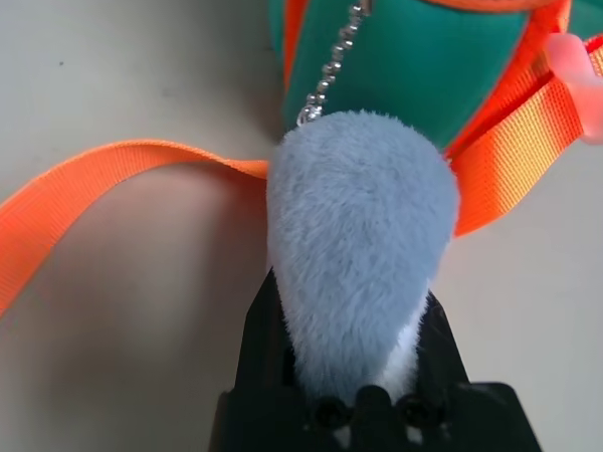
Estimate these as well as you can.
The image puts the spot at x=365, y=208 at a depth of 3.3 in.
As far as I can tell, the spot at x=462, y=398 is 2.5 in from the camera.
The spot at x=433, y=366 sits 2.9 in from the camera.
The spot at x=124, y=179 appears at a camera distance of 5.5 in.
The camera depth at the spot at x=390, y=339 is 3.0 in.
